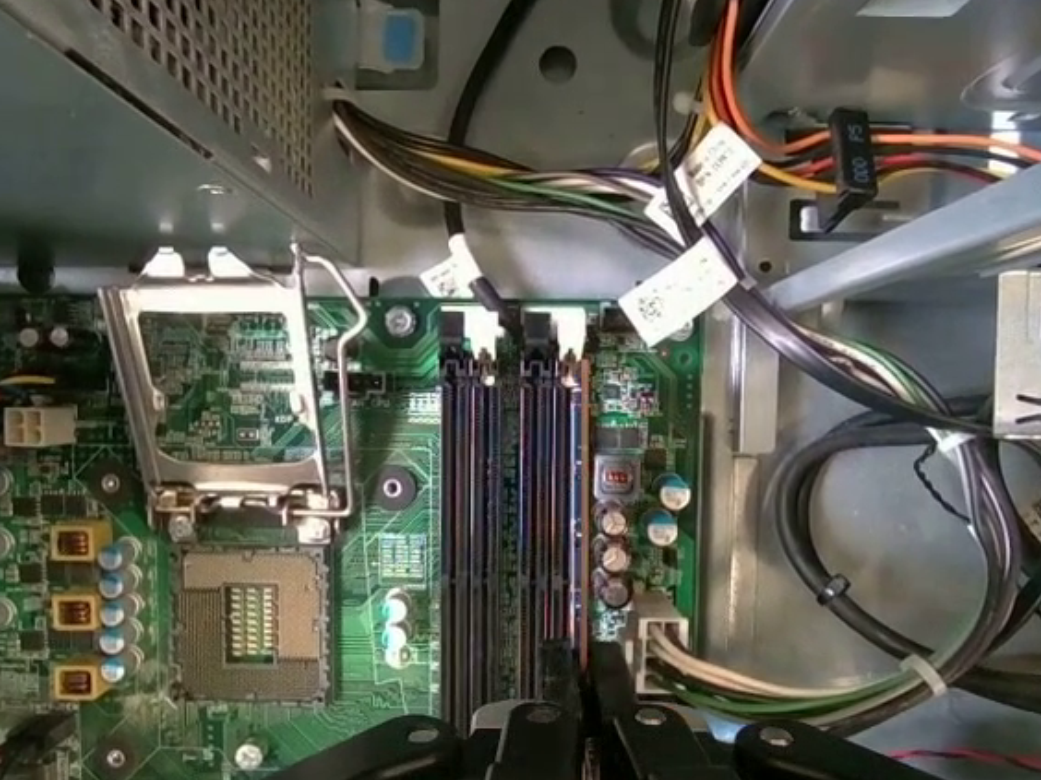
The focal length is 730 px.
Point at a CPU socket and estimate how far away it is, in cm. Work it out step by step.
Location: (255, 624)
Edges: (178, 625), (327, 625)
Apparent size = 327 - 178 = 149 px
Physical size: about 4.0 cm
Depth = focal length * physical size / apparent size = 730 * 4.0 / 149 = 19.6 cm
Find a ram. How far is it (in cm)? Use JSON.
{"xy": [580, 522], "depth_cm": 18.6}
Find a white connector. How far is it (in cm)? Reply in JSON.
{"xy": [658, 637], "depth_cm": 17.0}
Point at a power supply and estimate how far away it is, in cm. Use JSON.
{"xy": [126, 98], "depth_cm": 8.5}
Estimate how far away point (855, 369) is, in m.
0.16
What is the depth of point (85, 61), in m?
0.08
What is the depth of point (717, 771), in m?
0.10
